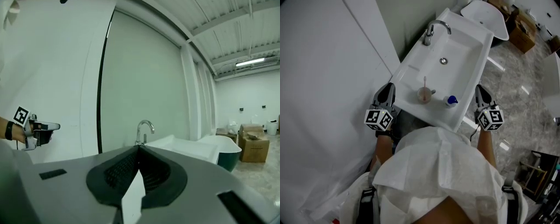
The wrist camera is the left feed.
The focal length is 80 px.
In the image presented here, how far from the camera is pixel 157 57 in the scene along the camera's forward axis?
108.6 cm

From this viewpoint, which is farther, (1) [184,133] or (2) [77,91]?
(1) [184,133]

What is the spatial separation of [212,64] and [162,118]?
123.07 inches

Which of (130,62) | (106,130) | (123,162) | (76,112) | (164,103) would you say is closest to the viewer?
(123,162)

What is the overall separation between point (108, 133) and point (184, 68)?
1.89 metres

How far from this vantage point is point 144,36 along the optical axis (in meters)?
0.95

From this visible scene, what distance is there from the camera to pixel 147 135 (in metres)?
0.89

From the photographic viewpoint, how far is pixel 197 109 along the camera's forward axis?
137.8cm

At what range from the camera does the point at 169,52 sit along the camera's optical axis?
1286 mm

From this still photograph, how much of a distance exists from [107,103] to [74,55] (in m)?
0.42

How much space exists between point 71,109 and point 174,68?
1.62 meters

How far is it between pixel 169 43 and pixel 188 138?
1.98 meters

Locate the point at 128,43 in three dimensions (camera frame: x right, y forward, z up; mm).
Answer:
(-138, 806, 818)

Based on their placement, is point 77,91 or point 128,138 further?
point 128,138

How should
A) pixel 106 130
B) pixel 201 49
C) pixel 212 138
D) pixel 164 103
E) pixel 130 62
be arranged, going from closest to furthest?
pixel 106 130, pixel 130 62, pixel 164 103, pixel 212 138, pixel 201 49

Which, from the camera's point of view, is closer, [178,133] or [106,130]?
[106,130]

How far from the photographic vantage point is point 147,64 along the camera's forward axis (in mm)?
958

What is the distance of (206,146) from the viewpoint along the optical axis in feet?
1.88

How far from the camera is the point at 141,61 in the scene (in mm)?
899

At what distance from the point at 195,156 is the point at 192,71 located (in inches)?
63.83

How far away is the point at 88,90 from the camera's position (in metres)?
0.44

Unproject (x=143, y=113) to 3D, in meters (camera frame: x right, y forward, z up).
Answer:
(0.037, 0.868, -0.015)

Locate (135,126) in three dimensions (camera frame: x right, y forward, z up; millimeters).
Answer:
(-45, 797, -146)
